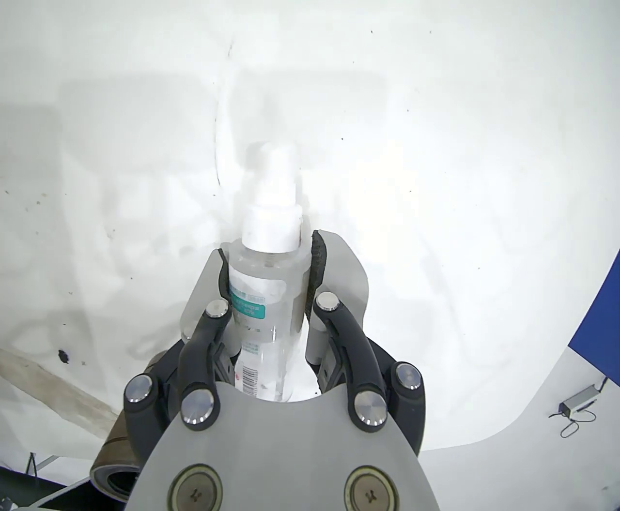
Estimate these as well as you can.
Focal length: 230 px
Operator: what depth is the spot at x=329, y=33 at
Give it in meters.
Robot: About 0.09 meters.
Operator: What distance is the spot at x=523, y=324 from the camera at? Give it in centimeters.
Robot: 17 centimeters from the camera.
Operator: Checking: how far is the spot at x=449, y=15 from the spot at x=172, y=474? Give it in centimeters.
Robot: The distance is about 19 centimeters.
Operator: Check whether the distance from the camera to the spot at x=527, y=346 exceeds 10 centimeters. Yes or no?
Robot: yes
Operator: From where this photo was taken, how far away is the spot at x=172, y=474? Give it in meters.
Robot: 0.05 meters or so.
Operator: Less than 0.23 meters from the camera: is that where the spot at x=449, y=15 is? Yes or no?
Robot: yes
